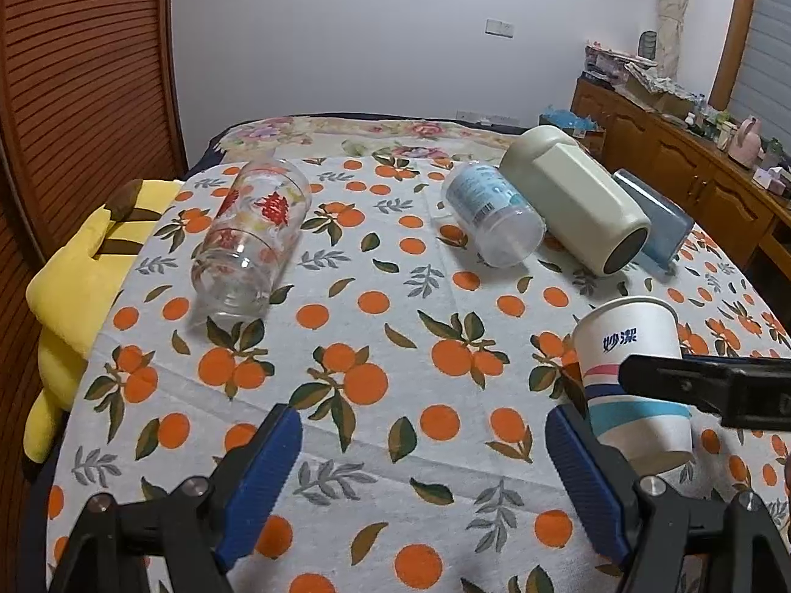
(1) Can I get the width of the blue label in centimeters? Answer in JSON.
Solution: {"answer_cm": 4.9}
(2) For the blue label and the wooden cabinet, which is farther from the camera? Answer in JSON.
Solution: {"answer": "wooden cabinet"}
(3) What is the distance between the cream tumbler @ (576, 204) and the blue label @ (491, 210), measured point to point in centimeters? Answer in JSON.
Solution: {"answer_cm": 7.7}
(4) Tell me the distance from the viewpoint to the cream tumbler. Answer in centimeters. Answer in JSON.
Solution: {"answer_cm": 27.6}
